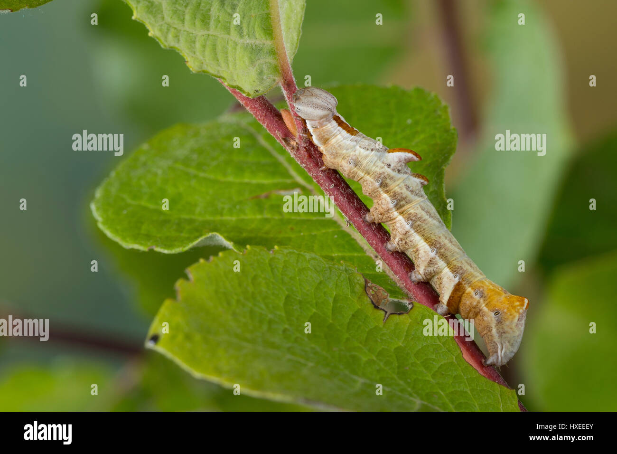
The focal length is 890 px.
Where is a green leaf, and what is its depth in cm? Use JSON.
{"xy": [319, 359], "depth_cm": 8.8}
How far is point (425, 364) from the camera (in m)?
0.085
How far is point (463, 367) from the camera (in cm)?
8.4
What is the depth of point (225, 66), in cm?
8.0
